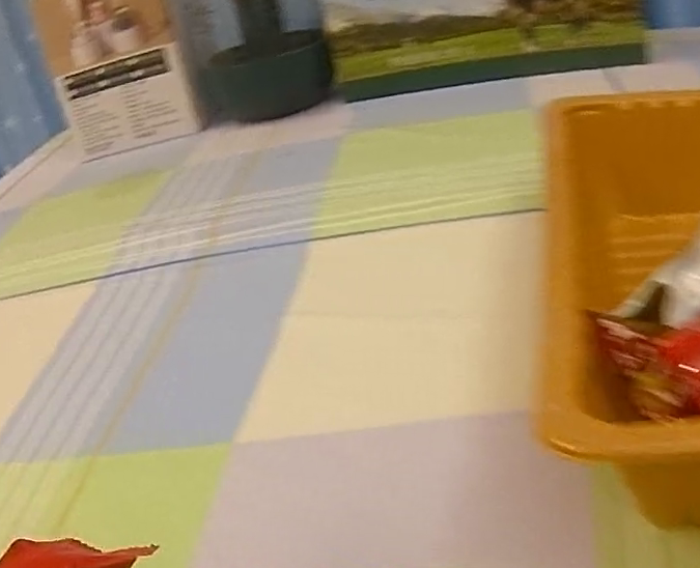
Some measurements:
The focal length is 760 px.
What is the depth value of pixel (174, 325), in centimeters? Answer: 42.3 centimeters
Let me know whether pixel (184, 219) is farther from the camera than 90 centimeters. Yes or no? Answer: no
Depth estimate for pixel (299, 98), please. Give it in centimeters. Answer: 69.5 centimeters
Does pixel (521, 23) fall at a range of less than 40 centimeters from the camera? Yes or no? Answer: no
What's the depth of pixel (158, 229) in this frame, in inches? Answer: 21.1 inches
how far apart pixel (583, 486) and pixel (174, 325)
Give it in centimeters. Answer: 24.9 centimeters
